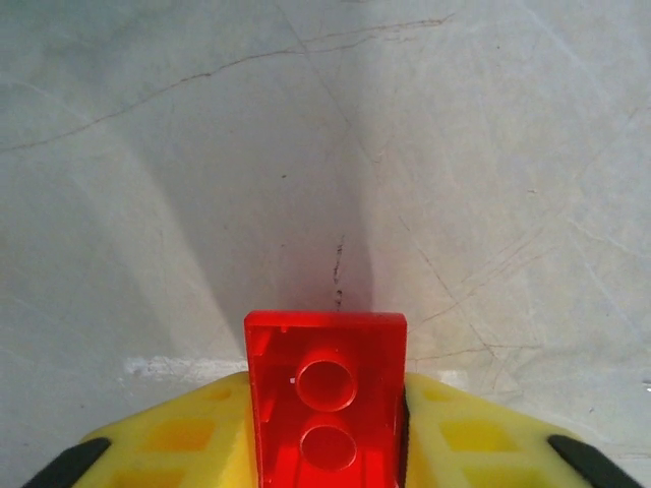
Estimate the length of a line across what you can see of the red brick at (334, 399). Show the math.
Real span ≈ 2.9 cm
Endpoints: (253, 399), (401, 399)
Span in pixels = 401 - 253 = 148 px
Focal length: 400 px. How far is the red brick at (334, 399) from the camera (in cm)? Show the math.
Distance = focal length * real span / span in pixels = 400 * 2.9 / 148 = 7.8 cm
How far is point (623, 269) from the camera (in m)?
0.09
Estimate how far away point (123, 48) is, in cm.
9.1
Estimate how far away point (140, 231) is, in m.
0.10
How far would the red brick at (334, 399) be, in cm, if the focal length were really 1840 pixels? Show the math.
Distance = focal length * real span / span in pixels = 1840 * 2.9 / 148 = 36.1 cm
